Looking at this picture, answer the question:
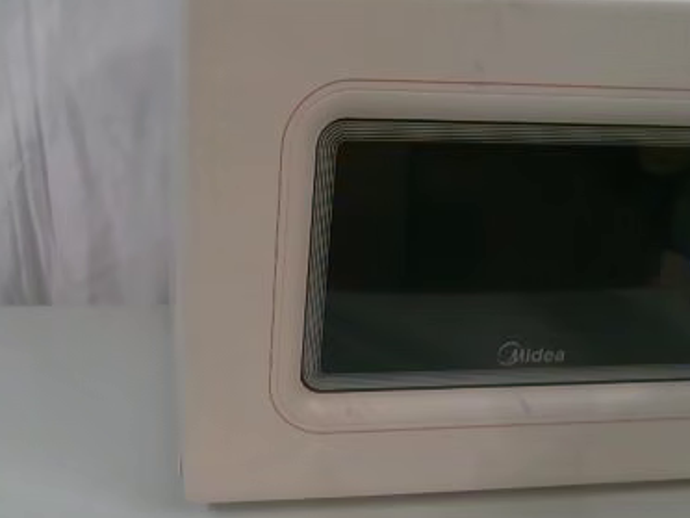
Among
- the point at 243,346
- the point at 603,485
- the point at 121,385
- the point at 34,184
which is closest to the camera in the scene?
the point at 243,346

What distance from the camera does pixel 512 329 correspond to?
36.1cm

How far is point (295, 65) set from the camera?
0.283m

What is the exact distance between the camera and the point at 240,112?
0.285 meters

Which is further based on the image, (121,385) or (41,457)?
(121,385)

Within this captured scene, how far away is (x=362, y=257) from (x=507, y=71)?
9.4 cm

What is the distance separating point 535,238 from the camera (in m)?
0.344

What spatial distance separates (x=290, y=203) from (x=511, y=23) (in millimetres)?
108

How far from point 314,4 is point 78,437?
29.3 centimetres

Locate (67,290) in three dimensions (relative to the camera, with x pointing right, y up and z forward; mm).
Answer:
(-263, -30, 672)

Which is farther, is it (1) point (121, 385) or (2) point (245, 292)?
(1) point (121, 385)

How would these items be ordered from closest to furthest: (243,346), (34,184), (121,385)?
1. (243,346)
2. (121,385)
3. (34,184)

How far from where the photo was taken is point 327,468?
0.360 meters

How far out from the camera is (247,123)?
28.7 cm

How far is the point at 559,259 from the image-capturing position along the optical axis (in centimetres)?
35.2

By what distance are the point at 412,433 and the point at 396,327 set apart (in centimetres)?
5.8

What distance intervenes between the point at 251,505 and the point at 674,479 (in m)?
0.237

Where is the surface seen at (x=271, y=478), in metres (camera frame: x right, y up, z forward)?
(-0.036, -0.108, 0.355)

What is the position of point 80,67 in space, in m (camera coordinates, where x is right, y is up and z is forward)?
(-0.226, 0.164, 0.615)

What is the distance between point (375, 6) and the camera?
28.3cm

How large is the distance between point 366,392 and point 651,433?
15.9 cm

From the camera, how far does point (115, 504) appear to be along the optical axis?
1.222 feet

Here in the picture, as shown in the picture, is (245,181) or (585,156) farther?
(585,156)
